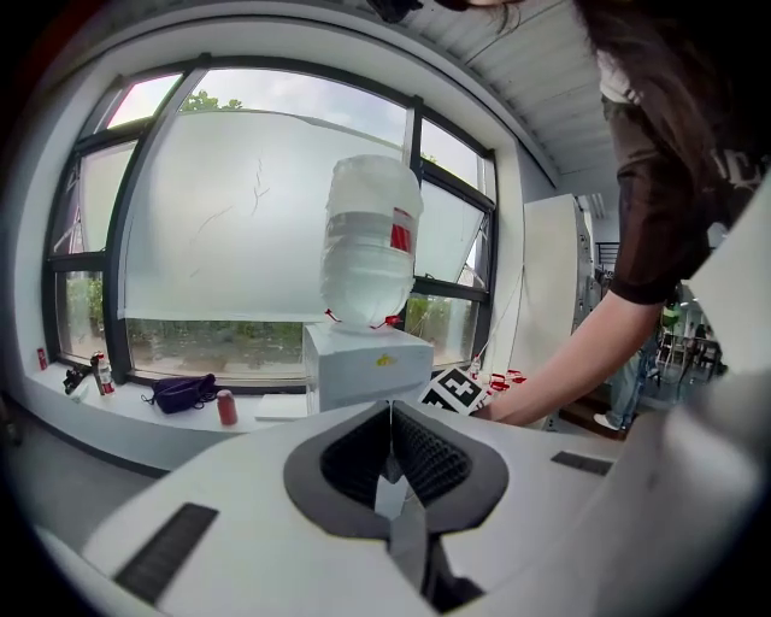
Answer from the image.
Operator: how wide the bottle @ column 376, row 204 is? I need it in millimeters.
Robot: 228 mm
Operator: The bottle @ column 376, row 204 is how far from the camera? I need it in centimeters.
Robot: 38.7 cm
